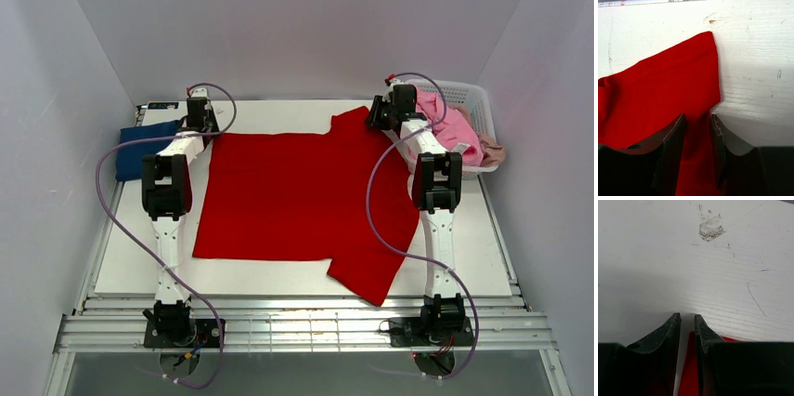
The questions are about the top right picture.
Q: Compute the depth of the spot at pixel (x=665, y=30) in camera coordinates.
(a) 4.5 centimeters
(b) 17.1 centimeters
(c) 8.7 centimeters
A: (b)
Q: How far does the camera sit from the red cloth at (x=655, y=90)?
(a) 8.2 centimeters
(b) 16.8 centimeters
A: (b)
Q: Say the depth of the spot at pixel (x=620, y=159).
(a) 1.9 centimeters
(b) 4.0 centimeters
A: (b)
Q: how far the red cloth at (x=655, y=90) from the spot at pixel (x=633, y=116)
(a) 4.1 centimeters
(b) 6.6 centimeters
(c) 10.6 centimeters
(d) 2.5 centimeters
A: (a)
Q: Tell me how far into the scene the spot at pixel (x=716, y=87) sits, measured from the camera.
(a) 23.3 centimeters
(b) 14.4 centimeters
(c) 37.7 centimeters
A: (b)
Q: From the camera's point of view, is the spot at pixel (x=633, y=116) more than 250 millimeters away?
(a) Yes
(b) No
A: (b)
